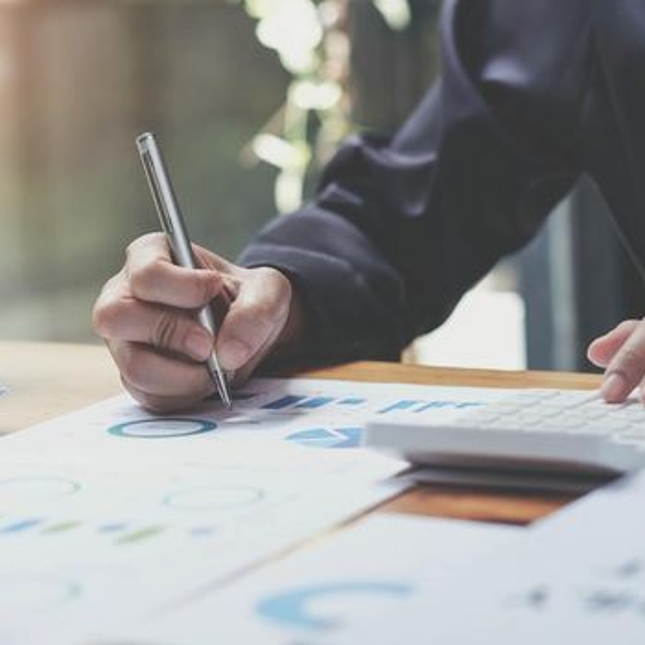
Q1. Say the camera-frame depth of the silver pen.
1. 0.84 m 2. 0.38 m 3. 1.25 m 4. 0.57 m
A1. 3. 1.25 m

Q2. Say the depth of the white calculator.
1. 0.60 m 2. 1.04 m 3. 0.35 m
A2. 2. 1.04 m

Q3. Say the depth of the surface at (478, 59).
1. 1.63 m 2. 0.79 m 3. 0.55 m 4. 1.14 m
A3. 1. 1.63 m

